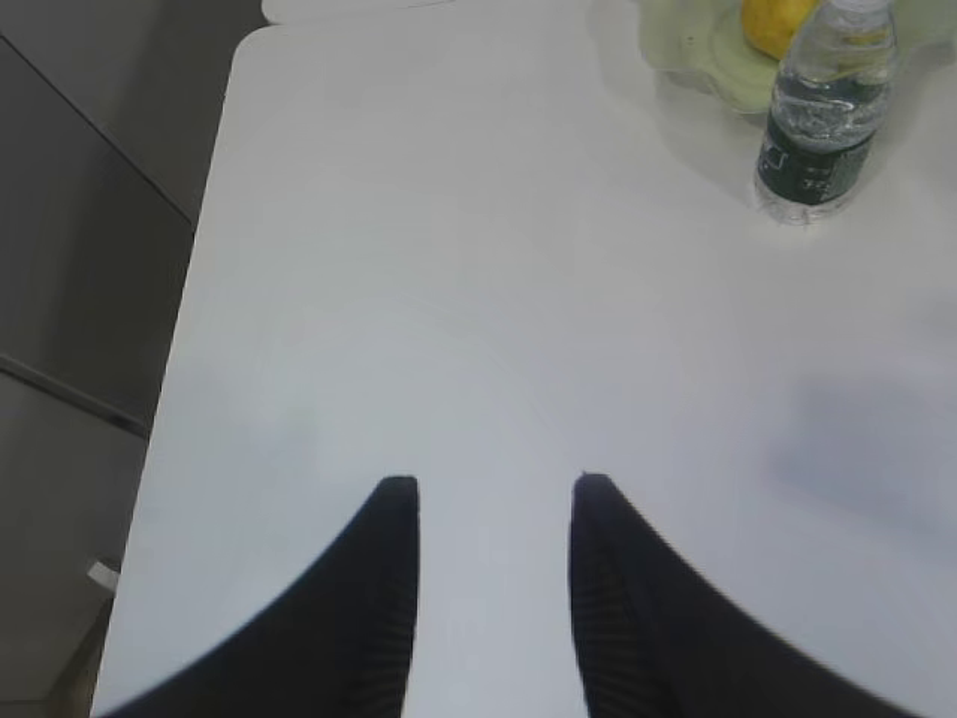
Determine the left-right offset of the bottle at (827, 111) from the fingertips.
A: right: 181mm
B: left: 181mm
A: right: 181mm
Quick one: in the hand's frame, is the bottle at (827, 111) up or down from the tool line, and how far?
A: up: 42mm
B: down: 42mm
A: up: 42mm
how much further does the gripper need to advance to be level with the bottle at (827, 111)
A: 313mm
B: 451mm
A: 313mm
